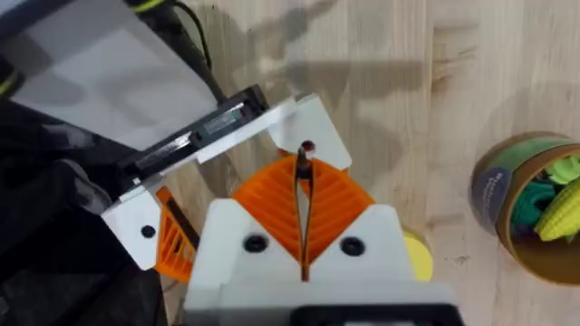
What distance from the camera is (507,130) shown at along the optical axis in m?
0.379

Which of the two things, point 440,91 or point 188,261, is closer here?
point 188,261

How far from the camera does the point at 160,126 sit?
0.191 meters

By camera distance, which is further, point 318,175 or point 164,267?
point 164,267

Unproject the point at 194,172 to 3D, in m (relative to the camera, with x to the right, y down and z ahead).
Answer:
(-0.127, 0.019, 0.422)

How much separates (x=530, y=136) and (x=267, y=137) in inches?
11.94

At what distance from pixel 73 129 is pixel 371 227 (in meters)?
1.386

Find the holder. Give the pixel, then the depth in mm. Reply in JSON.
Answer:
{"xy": [304, 127], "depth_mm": 219}

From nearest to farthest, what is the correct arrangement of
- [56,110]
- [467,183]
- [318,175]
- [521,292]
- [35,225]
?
[56,110], [318,175], [467,183], [521,292], [35,225]

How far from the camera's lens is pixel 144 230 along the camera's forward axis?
238 mm

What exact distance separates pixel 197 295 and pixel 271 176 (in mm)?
77

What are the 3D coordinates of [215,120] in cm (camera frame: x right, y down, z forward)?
(-4.9, -2.3, 20.4)

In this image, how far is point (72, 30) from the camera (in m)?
0.116

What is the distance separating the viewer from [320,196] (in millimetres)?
171

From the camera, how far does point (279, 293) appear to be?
0.108m

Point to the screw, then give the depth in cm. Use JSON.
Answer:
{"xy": [303, 167], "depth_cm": 18.5}

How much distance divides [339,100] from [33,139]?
4.433 feet

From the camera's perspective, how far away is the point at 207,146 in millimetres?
208

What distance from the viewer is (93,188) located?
4.353 feet
